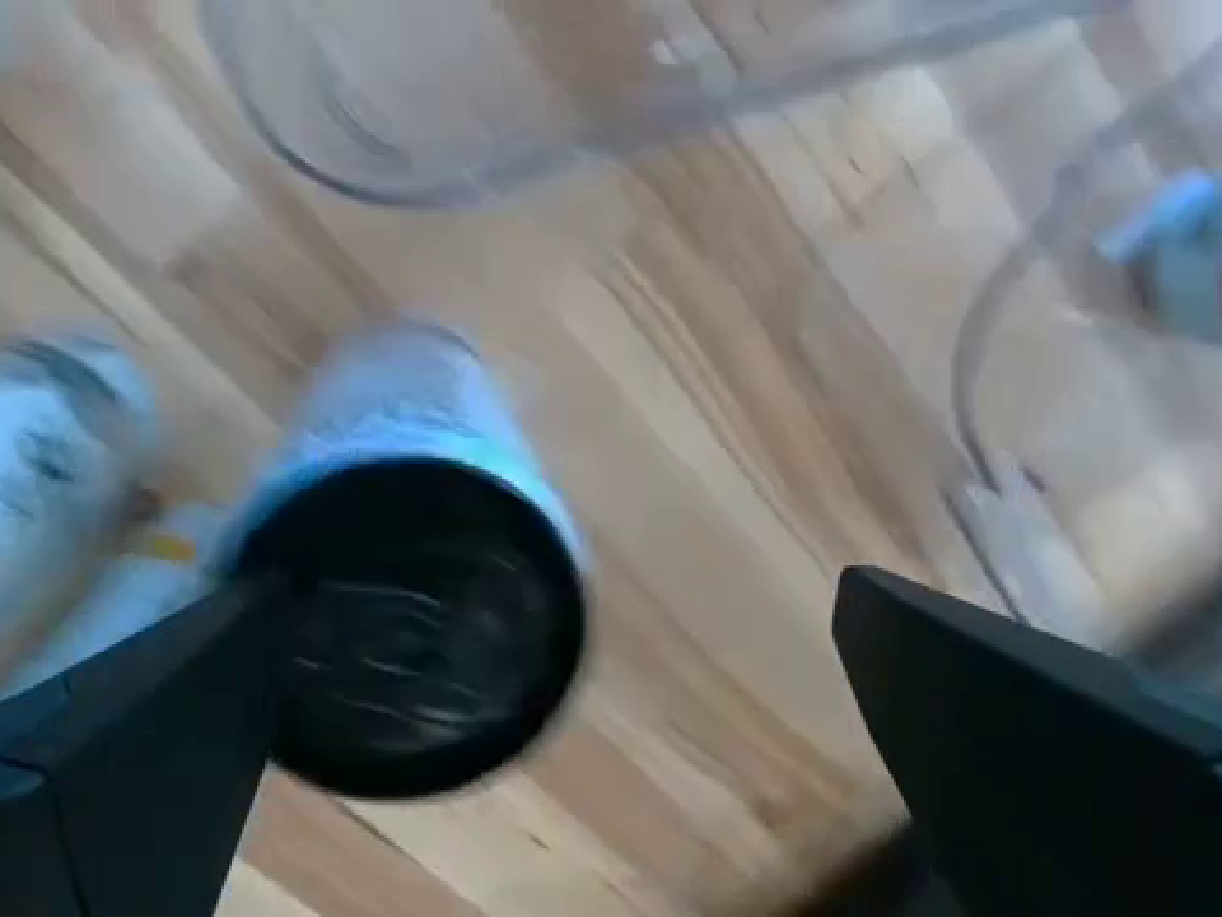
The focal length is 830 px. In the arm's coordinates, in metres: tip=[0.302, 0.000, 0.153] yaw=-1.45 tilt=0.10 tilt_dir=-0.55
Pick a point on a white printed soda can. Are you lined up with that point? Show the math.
White printed soda can: at (406, 513)
Going straight down, the gripper lands at: (571, 586)
Gap right in the picture ~ -0.022 m
Gap up in the picture ~ 0.011 m
Picture right, in the arm's axes = (cos(yaw), sin(yaw)) = (cos(-1.45), sin(-1.45)) = (0.121, -0.993)
Picture up, in the arm's axes = (-sin(yaw), cos(yaw)) = (0.993, 0.121)
Move = gap right * picture right + gap up * picture up = -0.022 * (0.121, -0.993) + 0.011 * (0.993, 0.121) = (0.008, 0.023) m
New position = tip + move = (0.302, 0.000) + (0.008, 0.023) = (0.310, 0.023) m
Distance to move = sqrt(0.008**2 + 0.023**2) = 0.024 m
Lined up (within 0.02 m)? 0.024 >= 0.02, so no
